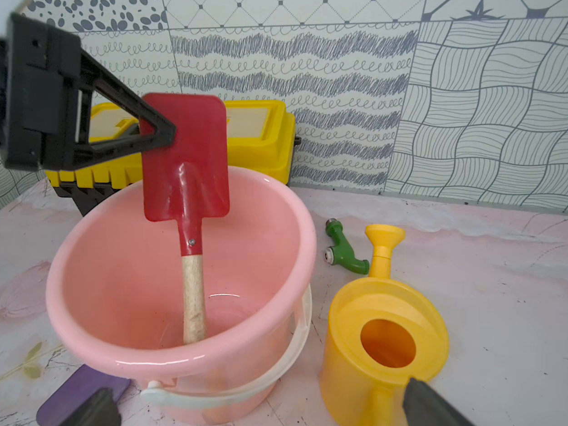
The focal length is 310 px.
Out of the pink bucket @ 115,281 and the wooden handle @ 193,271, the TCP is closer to the wooden handle.
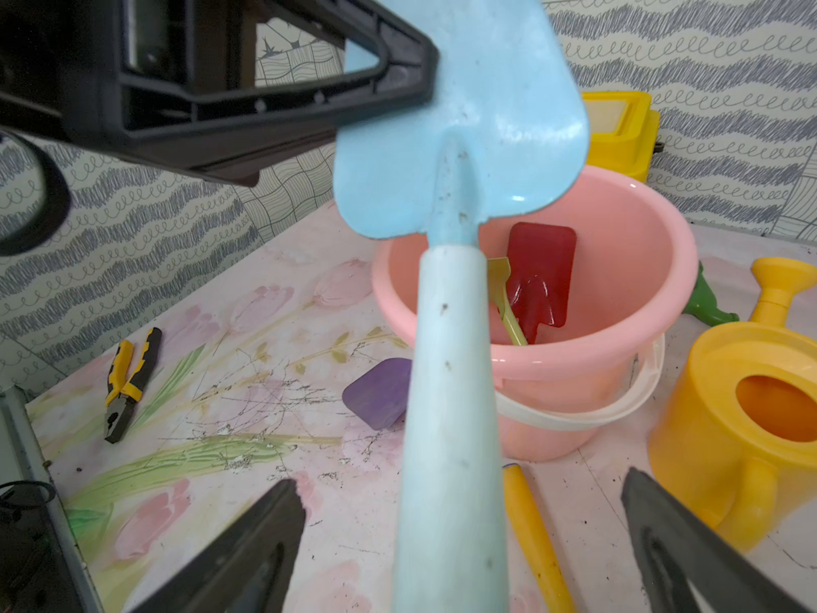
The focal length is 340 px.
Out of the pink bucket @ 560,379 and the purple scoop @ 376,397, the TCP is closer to the pink bucket.
